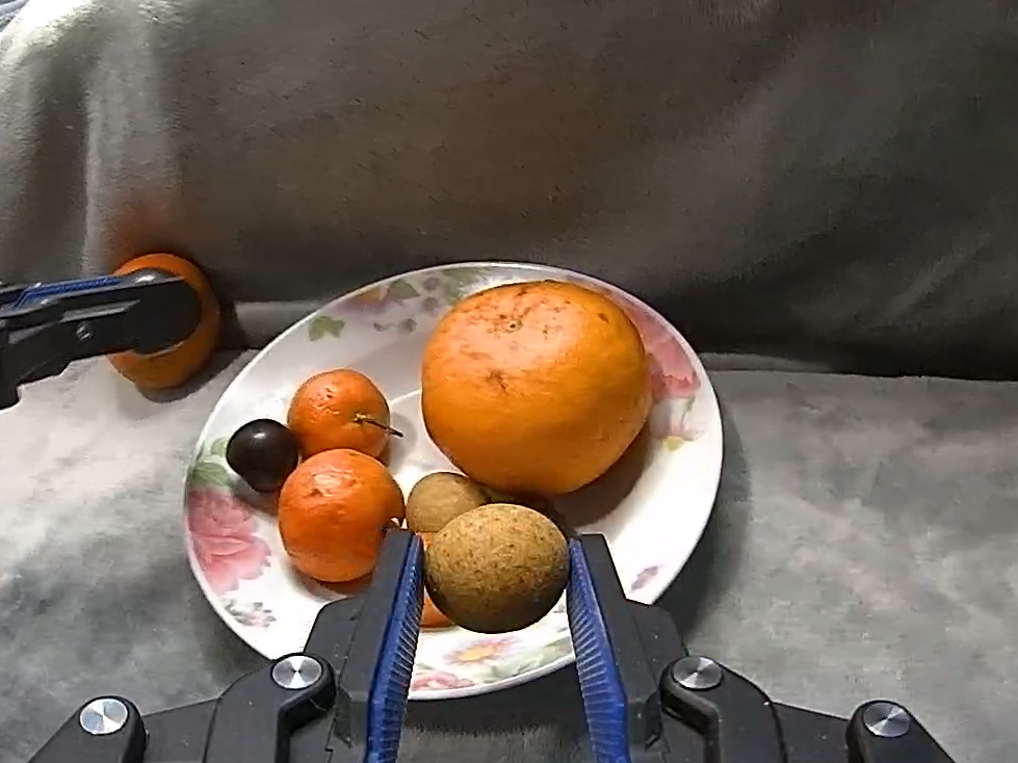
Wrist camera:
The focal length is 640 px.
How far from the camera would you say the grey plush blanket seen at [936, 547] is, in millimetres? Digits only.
165
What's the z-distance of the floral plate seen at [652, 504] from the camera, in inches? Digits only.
7.1
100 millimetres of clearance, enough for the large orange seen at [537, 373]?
Yes
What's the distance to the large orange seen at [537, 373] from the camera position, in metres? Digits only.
0.173
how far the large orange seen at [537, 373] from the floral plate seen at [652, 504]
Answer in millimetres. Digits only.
52
